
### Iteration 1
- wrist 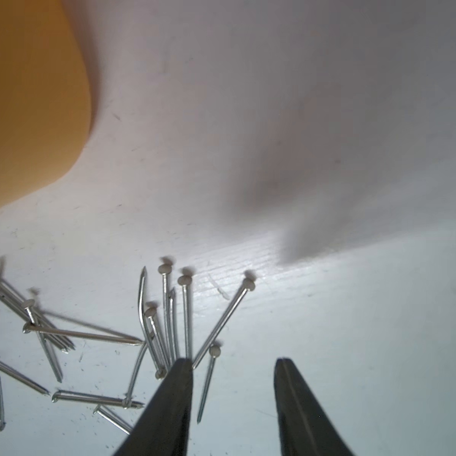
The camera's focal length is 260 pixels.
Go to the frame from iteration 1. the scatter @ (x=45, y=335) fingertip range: 0.146 m

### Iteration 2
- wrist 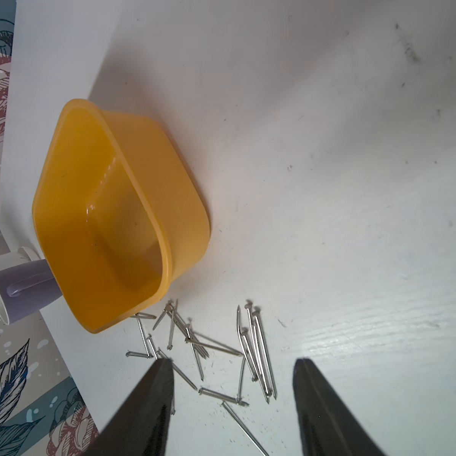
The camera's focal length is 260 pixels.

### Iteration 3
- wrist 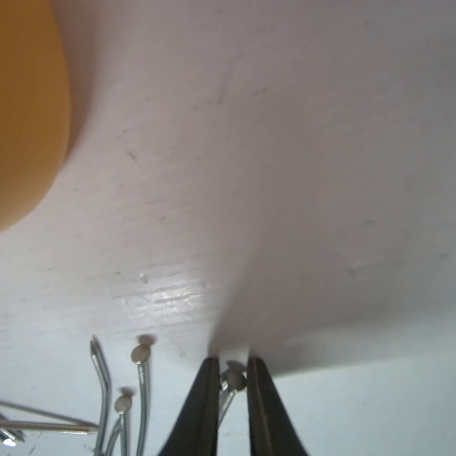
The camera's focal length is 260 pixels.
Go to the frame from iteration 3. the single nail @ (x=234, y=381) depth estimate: 0.089 m
